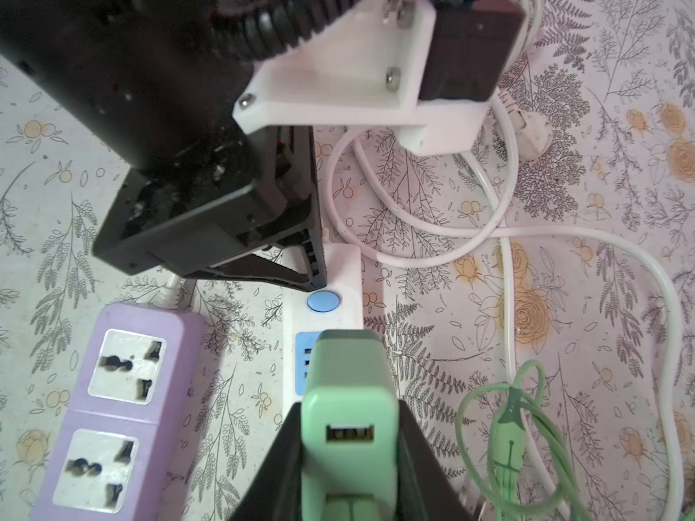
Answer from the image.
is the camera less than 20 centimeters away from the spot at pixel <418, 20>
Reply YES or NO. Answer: YES.
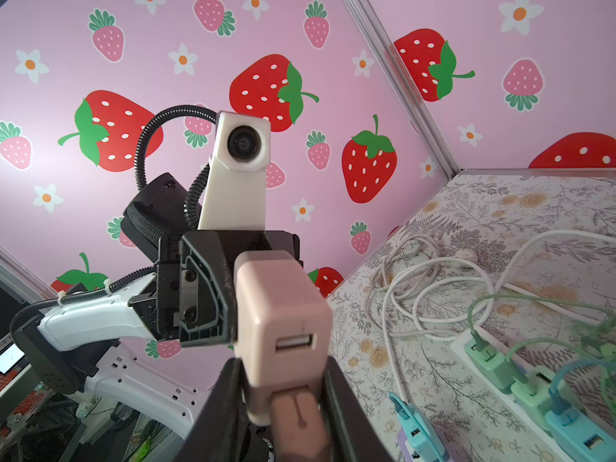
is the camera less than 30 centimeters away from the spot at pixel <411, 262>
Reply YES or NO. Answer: NO.
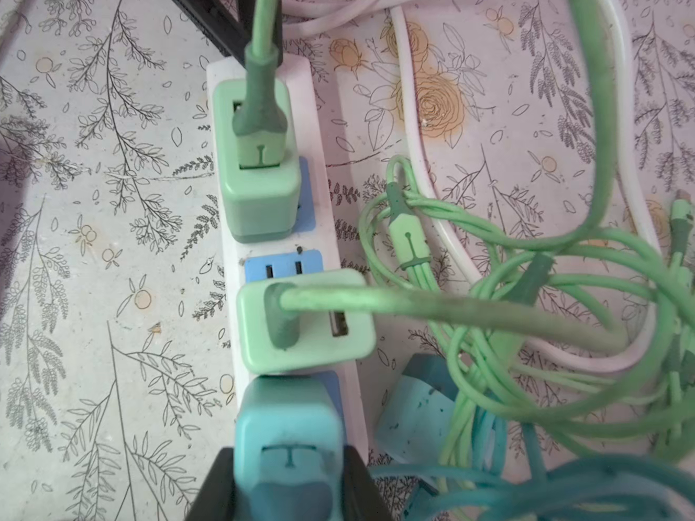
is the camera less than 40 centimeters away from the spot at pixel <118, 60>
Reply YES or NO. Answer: YES.
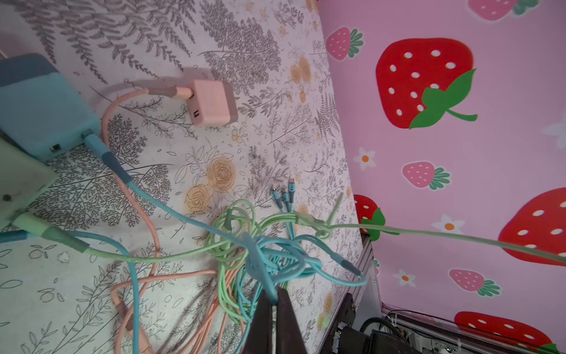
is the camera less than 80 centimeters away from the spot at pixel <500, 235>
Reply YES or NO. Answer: YES.
